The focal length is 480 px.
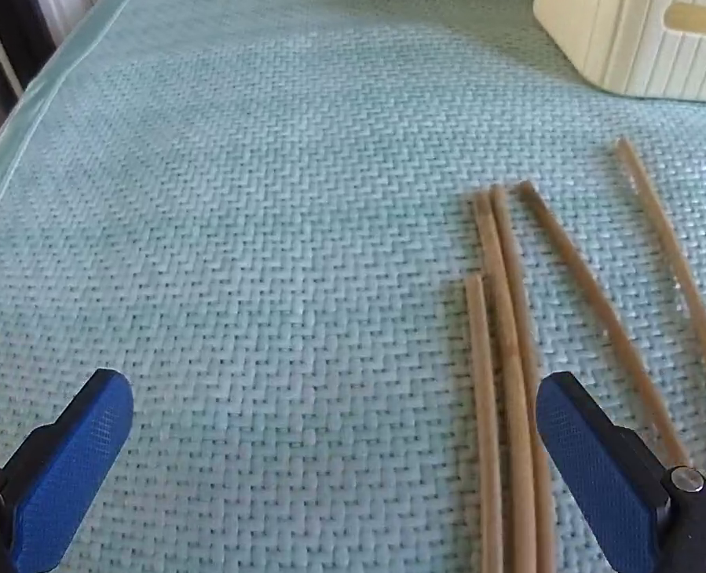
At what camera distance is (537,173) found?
0.680 feet

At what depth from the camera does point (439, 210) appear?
197 mm

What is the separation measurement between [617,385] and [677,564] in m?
0.10

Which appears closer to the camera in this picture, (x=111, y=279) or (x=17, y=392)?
(x=17, y=392)

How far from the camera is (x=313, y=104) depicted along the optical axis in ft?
0.80

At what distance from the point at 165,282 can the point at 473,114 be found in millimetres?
169

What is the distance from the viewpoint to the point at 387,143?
0.22 meters

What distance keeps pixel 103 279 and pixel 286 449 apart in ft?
0.35

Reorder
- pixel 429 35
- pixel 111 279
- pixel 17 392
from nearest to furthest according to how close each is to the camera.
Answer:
pixel 17 392, pixel 111 279, pixel 429 35

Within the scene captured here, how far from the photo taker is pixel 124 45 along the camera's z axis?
0.30m

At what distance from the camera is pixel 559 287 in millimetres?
172

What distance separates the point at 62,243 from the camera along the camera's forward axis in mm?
196

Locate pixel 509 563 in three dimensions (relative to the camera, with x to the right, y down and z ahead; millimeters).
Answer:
(46, 82, 121)

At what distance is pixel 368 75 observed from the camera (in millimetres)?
257

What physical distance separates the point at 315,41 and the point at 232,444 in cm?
24.8

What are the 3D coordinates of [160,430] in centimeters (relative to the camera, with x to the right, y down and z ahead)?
(-6.3, 4.9, 14.7)

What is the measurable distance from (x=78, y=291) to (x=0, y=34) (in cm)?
69.0

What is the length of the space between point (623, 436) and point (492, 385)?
0.226 ft

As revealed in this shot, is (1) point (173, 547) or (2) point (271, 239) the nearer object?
(1) point (173, 547)

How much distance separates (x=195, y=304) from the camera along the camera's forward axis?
17.5cm

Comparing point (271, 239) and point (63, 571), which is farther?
point (271, 239)

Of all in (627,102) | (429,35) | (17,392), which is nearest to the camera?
(17,392)

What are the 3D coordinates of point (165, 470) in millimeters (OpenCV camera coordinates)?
(-59, 60, 139)
